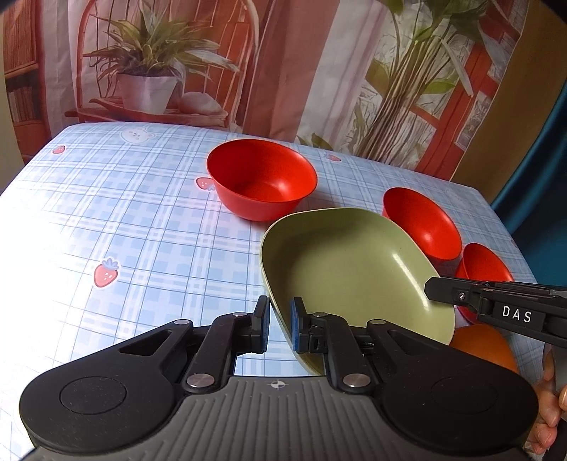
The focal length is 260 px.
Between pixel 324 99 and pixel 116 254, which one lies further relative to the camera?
pixel 324 99

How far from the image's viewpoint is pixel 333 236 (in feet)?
0.664

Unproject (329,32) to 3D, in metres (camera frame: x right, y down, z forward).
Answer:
(0.083, -0.347, 0.343)

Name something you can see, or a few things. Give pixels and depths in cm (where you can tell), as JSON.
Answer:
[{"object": "green oval plate", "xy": [350, 269]}, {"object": "blue checked cloth", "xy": [124, 220], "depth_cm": 23.4}]

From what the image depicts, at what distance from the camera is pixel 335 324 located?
0.092 metres

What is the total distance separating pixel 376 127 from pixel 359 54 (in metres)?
0.159

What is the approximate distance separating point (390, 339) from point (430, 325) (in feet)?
0.370

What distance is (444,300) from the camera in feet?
0.512

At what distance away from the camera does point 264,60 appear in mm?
391

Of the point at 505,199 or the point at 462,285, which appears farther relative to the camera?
the point at 505,199

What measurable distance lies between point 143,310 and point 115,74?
1.596ft

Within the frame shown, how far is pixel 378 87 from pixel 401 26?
13.6 cm

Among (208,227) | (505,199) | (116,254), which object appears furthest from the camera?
(505,199)

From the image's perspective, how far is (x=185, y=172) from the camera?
12.03 inches

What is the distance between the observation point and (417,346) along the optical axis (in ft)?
0.241

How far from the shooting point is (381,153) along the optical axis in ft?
1.722

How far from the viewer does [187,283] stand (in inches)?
8.25

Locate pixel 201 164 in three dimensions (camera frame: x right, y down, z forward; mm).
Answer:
(-100, -94, 322)
